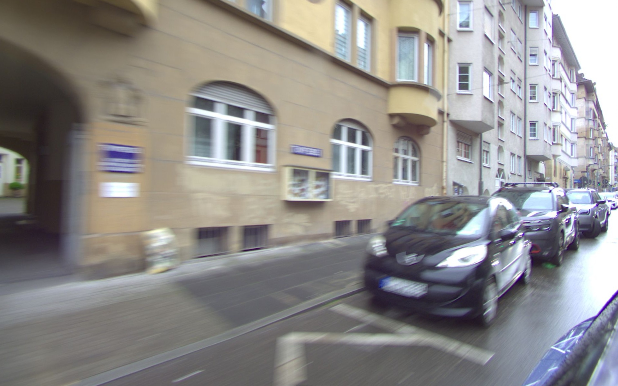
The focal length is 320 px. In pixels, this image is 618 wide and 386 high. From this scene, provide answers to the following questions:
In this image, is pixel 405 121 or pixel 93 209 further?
pixel 405 121

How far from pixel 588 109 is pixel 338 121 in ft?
219

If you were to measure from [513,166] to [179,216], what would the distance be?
22.4m

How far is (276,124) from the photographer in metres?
7.38

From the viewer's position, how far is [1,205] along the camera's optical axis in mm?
17304

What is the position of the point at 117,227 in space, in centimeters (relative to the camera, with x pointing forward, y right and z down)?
(486, -284, 56)

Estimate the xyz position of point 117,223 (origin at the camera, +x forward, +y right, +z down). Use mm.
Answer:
(4880, -2855, 507)

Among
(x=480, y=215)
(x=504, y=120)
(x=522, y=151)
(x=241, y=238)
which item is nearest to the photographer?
(x=480, y=215)

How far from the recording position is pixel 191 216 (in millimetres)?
5870

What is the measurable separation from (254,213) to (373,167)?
15.6 ft

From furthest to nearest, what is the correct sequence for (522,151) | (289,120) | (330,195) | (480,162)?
1. (522,151)
2. (480,162)
3. (330,195)
4. (289,120)

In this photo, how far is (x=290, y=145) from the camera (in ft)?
24.8

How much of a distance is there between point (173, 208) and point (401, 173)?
8.17m

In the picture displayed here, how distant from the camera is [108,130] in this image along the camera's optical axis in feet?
15.8

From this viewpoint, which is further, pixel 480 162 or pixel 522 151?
pixel 522 151

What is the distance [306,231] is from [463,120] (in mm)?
10430

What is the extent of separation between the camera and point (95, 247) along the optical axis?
4.62 metres

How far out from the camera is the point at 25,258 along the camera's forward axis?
560cm

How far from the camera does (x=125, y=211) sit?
4.95m

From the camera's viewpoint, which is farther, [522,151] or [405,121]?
[522,151]

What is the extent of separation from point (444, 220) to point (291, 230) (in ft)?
11.2

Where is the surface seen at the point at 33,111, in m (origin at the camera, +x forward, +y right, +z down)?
(10.10, -8.58, -2.37)

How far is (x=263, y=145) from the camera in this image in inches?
301
